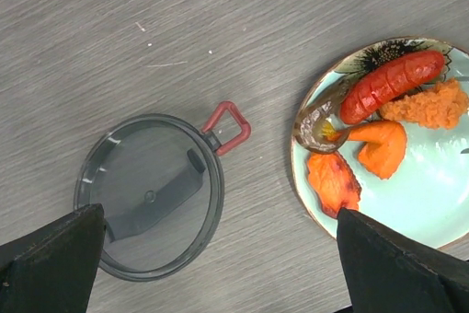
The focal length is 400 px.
Between the top lid seen at <149, 191> and the plate seen at <443, 199>, which sits closer to the robot's fingertips?
The top lid.
For the sausage seen at <393, 86> to end up at the top lid seen at <149, 191>, does it shift right or left?
Left.
Is advancing the gripper 130 millimetres too little to take its fingertips up to the sausage seen at <393, 86>? Return a boolean.
True
Which direction on screen, down or up, brings the top lid seen at <149, 191> to the sausage seen at <393, 86>?
Up.
